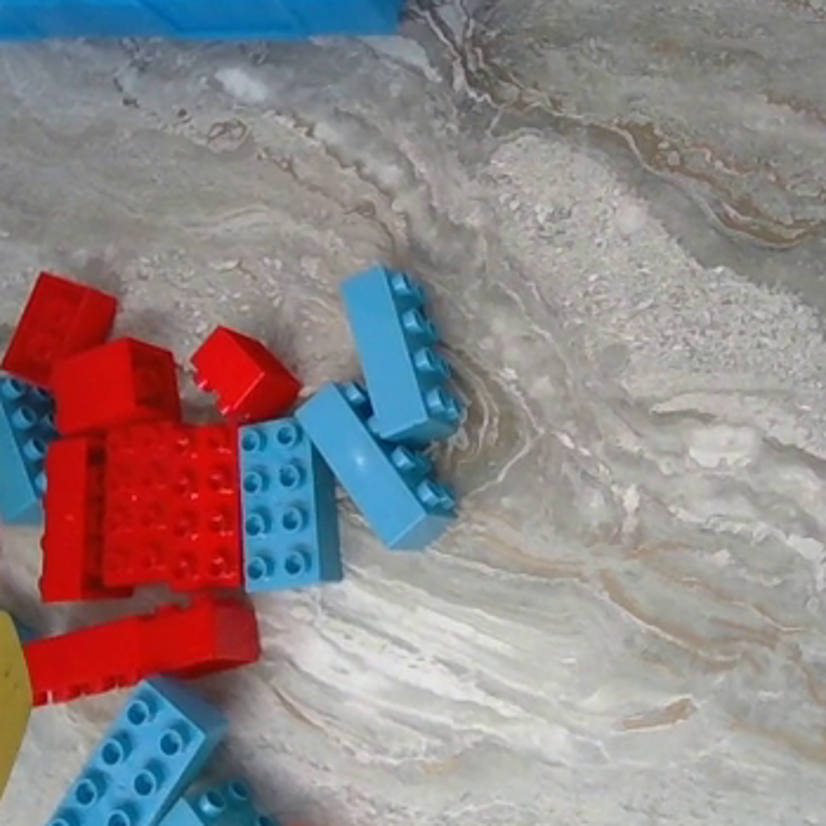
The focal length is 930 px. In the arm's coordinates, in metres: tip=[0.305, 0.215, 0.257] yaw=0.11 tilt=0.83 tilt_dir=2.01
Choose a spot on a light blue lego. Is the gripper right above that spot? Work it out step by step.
Light blue lego: pixel (166, 732)
Going straight down, the gripper lands at: (722, 619)
Error right in the picture ~ -0.184 m
Error up in the picture ~ -0.033 m
Picture right, in the arm's axes = (cos(yaw), sin(yaw)) = (cos(0.11), sin(0.11)) = (0.994, 0.110)
Picture up, in the arm's axes = (-sin(yaw), cos(yaw)) = (-0.110, 0.994)
Move = error right * picture right + error up * picture up = -0.184 * (0.994, 0.110) + (-0.033) * (-0.110, 0.994) = (-0.179, -0.053) m
Goal = tip + move = (0.305, 0.215) + (-0.179, -0.053) = (0.126, 0.162) m
Distance to move = sqrt((-0.179)**2 + (-0.053)**2) = 0.187 m
Lined up (within 0.02 m)? 0.187 >= 0.02, so no
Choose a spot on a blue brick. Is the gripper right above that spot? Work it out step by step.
Blue brick: pixel (291, 548)
Going straight down, the gripper lands at: (722, 619)
Error right in the picture ~ -0.152 m
Error up in the picture ~ 0.029 m
Picture right, in the arm's axes = (cos(yaw), sin(yaw)) = (cos(0.11), sin(0.11)) = (0.994, 0.110)
Picture up, in the arm's axes = (-sin(yaw), cos(yaw)) = (-0.110, 0.994)
Move = error right * picture right + error up * picture up = -0.152 * (0.994, 0.110) + 0.029 * (-0.110, 0.994) = (-0.154, 0.012) m
Goal = tip + move = (0.305, 0.215) + (-0.154, 0.012) = (0.151, 0.227) m
Distance to move = sqrt((-0.154)**2 + 0.012**2) = 0.154 m
Lined up (within 0.02 m)? 0.154 >= 0.02, so no
